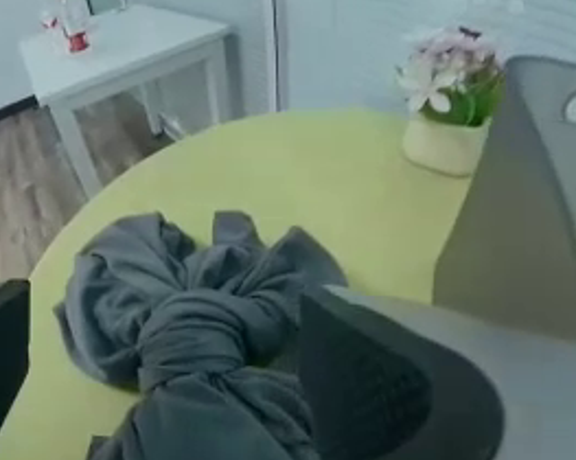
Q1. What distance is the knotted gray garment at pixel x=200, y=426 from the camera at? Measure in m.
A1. Around 0.220 m.

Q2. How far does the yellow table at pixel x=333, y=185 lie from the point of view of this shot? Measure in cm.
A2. Around 50.9 cm.

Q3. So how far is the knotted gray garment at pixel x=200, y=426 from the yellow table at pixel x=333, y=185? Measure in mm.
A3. Around 369 mm.

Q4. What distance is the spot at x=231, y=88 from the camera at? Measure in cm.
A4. Around 107.7 cm.

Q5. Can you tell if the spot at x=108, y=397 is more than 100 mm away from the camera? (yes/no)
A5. Yes.

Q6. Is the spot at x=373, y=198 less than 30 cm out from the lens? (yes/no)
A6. No.

